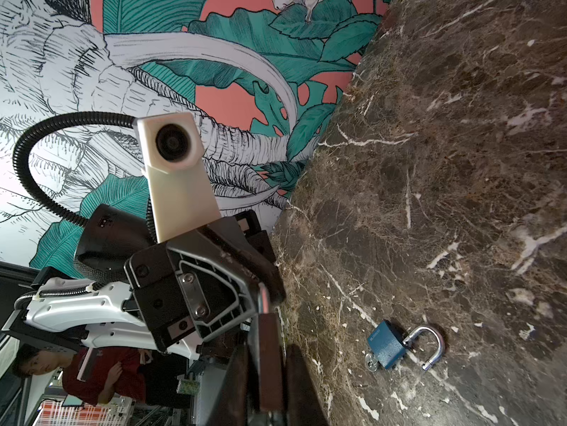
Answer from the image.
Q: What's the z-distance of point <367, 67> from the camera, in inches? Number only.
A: 21.3
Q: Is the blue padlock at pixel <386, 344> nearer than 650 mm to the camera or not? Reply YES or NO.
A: YES
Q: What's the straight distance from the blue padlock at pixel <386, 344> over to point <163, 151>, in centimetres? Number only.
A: 29.3
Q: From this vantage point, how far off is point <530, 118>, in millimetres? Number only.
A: 254
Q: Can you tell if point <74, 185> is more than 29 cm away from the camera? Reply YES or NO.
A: YES
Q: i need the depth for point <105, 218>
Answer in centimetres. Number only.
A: 19.7
